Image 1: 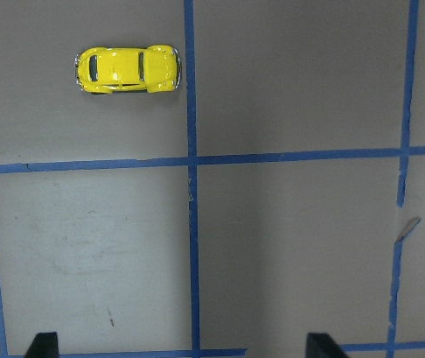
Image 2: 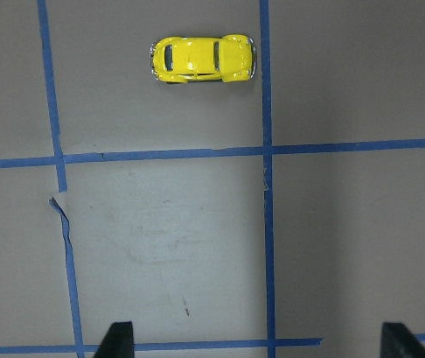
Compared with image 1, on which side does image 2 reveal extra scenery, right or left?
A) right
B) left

B) left

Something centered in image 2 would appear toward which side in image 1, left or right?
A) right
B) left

B) left

